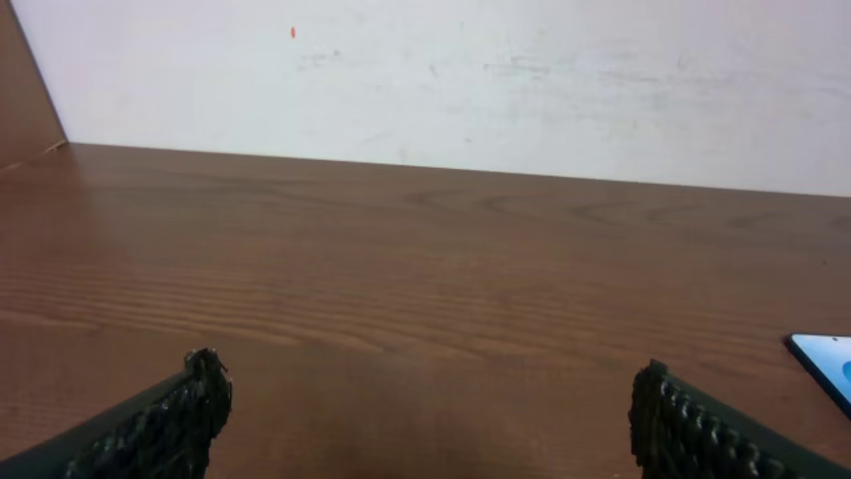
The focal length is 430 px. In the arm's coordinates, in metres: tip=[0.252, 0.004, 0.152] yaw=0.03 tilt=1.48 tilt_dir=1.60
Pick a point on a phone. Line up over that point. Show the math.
Phone: pixel (822, 351)
Going straight down, the gripper lands: below the image
Gap right in the image ≈ 0.313 m
Gap up in the image ≈ 0.175 m
Image right, in the arm's axes = (cos(yaw), sin(yaw)) = (cos(0.03), sin(0.03)) = (1.000, 0.030)
Image up, in the arm's axes = (-sin(yaw), cos(yaw)) = (-0.030, 1.000)
Move = gap right · image right + gap up · image up = 0.313 · (1.000, 0.030) + 0.175 · (-0.030, 1.000) = (0.308, 0.184) m
Target = tip + move = (0.252, 0.004) + (0.308, 0.184) = (0.560, 0.188) m
Length of the move = √(0.308² + 0.184²) = 0.359 m
Already lined up (within 0.02 m)? 0.359 ≥ 0.02, so no
